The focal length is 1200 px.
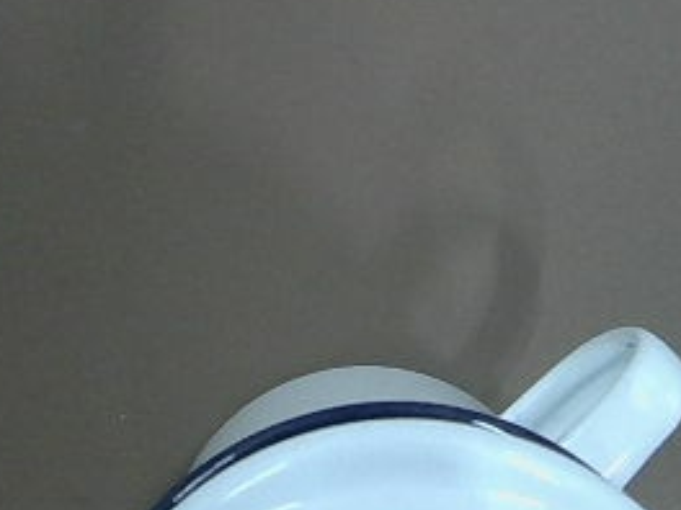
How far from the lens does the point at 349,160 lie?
1.046ft

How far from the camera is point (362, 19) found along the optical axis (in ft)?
1.040

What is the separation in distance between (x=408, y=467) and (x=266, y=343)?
0.122 meters

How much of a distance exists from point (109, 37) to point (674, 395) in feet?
0.552

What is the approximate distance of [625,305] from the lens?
0.324 metres

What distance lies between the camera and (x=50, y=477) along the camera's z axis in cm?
32.0

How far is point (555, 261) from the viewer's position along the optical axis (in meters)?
0.322

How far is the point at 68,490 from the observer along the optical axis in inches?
12.62

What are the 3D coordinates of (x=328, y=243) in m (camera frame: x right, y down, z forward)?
(-0.003, -0.003, 0.320)

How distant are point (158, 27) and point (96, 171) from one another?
0.042 metres

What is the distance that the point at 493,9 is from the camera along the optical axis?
12.52 inches

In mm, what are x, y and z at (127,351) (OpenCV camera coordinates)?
(-56, 25, 319)

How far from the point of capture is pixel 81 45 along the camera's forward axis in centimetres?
31.5

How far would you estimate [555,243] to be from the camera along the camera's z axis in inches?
12.68

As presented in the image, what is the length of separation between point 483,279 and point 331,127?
5.8cm

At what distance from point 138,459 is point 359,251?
8.0cm

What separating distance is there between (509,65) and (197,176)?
0.089 meters

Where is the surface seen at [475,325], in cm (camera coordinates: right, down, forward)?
(3.6, 1.9, 32.2)
